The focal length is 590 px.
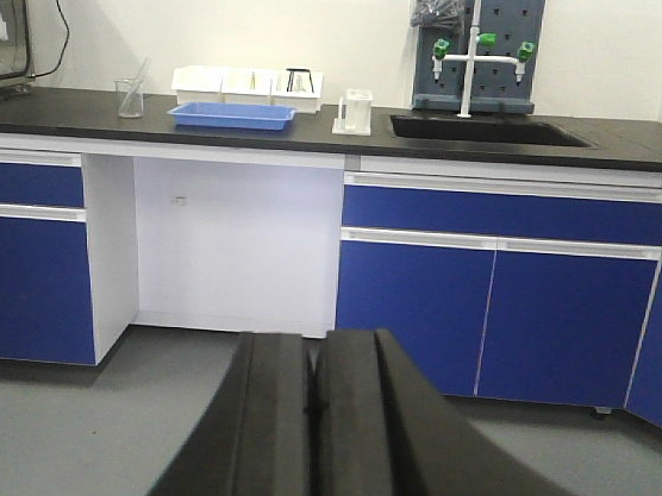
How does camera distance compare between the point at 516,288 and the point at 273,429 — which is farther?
the point at 516,288

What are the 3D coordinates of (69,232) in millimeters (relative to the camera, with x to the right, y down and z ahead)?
(-688, -41, 1535)

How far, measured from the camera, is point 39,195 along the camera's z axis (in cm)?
150.2

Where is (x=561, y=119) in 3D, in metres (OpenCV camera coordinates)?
(0.769, -0.432, 1.984)

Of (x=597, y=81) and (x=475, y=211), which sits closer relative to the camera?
(x=475, y=211)

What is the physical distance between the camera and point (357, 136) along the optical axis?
4.939ft

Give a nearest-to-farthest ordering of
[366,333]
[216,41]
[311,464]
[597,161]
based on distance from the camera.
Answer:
1. [311,464]
2. [366,333]
3. [597,161]
4. [216,41]

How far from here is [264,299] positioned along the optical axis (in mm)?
1963

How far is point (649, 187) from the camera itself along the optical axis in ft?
4.631

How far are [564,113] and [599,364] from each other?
917mm

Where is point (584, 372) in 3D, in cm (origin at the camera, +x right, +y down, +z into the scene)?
(65.7, 32.4, 158.4)

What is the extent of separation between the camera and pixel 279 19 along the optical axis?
78.40 inches

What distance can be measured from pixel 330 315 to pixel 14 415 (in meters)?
0.950

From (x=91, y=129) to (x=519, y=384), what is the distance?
1.282m

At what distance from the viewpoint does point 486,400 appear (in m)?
1.741

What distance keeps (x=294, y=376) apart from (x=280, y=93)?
5.876 ft

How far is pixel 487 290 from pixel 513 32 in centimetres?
93.9

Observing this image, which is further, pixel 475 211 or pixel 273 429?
pixel 475 211

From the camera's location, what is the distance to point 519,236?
4.825ft

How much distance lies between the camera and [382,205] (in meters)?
1.462

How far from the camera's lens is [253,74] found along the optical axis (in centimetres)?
187.6

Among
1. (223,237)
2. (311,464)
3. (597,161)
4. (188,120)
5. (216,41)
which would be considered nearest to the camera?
(311,464)

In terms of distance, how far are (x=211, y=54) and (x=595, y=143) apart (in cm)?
128.6
